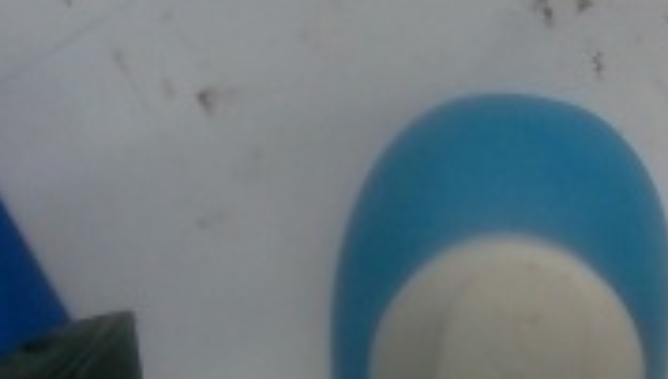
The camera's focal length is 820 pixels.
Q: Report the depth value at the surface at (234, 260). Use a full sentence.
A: Looking through the camera, the surface at (234, 260) is about 294 mm away.
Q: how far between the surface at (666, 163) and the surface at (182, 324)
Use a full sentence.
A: Between the surface at (666, 163) and the surface at (182, 324), the distance is 179 mm.
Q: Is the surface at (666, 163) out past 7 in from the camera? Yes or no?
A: Yes.
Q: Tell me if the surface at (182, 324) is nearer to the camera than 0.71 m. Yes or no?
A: Yes.
